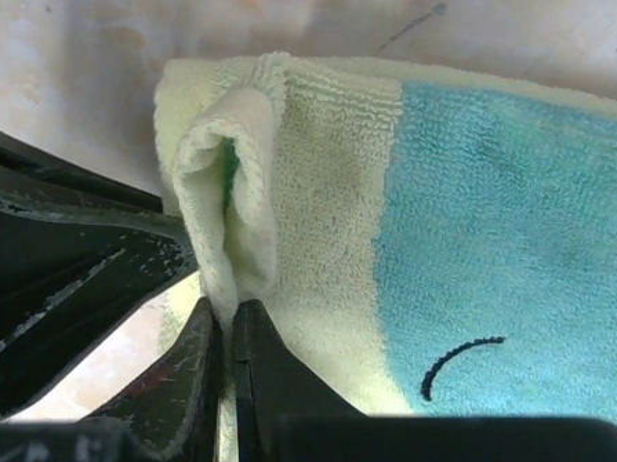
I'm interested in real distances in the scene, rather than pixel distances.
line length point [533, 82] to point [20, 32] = 15cm
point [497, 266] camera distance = 15cm
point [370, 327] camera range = 17cm
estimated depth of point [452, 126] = 14cm
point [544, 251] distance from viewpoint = 15cm
